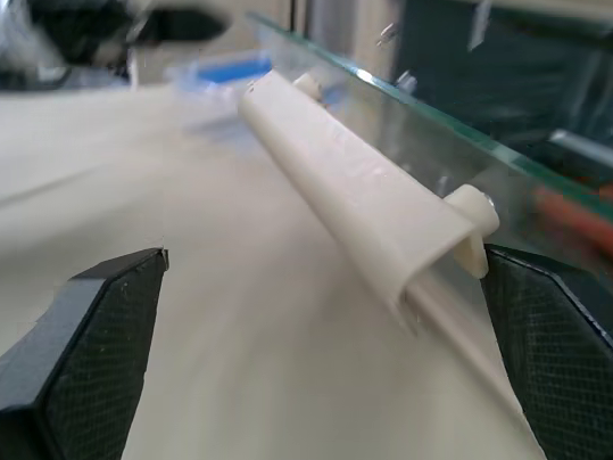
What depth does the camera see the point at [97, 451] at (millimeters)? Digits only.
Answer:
66
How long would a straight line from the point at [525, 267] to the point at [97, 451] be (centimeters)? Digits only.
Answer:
8
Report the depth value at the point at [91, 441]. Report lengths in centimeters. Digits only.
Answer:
6
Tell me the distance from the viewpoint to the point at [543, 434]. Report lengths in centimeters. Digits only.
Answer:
7
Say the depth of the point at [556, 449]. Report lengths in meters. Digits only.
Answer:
0.07
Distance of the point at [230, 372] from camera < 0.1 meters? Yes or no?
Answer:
no
